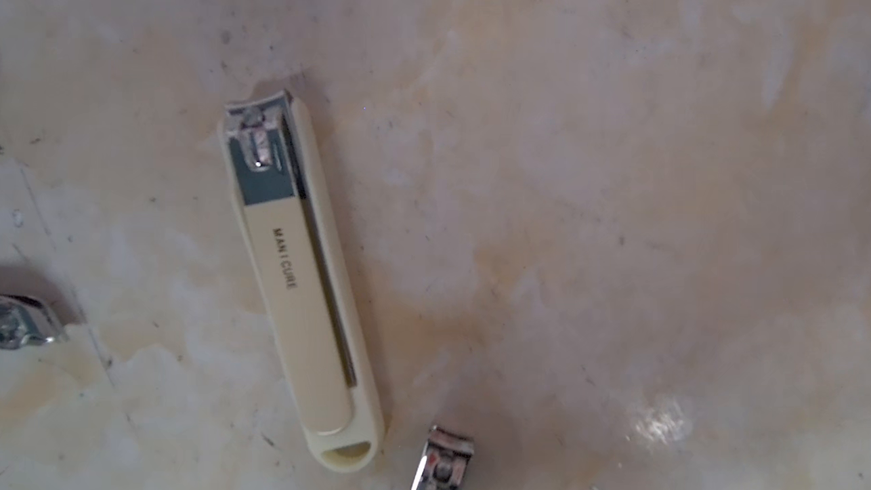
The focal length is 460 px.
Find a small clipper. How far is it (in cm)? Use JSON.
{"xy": [269, 140], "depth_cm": 11.0}
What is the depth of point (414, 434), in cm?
12.5
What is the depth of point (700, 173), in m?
0.122
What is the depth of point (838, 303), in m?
0.124
